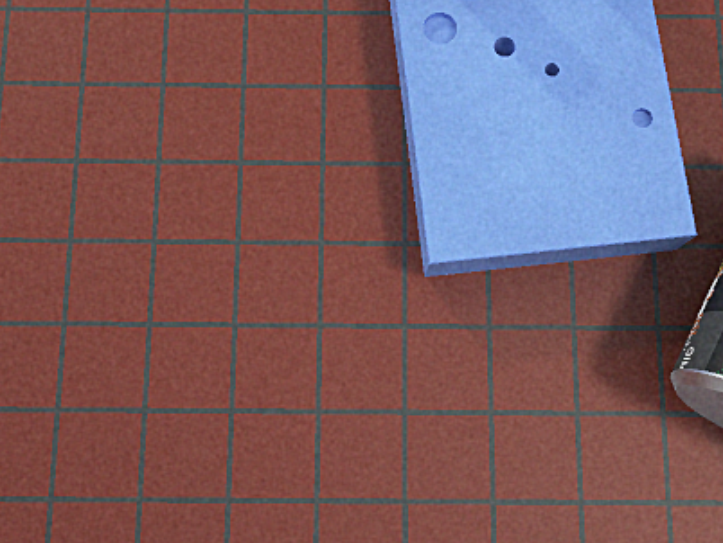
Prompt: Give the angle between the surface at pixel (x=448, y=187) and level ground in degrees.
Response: About 0 deg

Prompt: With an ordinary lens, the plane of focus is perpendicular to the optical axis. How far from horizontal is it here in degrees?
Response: About 11 deg

